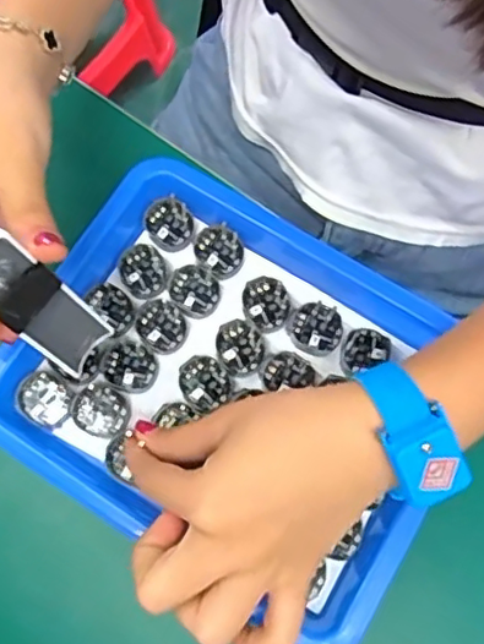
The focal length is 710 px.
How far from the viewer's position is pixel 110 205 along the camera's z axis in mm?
379

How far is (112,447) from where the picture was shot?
36.0 cm

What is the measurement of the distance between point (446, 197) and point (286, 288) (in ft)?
0.393

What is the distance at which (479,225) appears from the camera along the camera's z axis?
1.436 ft

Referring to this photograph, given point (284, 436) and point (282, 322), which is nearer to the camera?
point (284, 436)

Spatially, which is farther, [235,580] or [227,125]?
[227,125]

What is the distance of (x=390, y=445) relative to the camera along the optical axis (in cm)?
28.5

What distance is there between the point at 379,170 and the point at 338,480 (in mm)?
201

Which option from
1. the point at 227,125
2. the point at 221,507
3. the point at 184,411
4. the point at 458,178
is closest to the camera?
the point at 221,507

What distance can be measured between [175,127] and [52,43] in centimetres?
23.3

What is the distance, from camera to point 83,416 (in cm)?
36.4

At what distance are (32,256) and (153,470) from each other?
0.114 m

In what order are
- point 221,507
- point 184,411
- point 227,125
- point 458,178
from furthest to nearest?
1. point 227,125
2. point 458,178
3. point 184,411
4. point 221,507

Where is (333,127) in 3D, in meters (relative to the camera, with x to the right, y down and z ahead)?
(0.054, -0.113, 0.409)

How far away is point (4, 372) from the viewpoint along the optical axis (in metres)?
0.359

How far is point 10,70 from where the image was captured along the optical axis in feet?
0.973

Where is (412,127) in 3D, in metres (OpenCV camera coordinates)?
(0.095, -0.108, 0.392)

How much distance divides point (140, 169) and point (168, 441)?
148mm

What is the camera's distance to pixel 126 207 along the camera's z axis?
383 millimetres

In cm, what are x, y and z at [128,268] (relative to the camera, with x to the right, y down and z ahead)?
(-6.2, -2.9, 38.5)

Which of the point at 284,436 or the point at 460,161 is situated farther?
the point at 460,161

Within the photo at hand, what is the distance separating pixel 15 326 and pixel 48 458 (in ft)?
0.349

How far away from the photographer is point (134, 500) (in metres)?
0.361
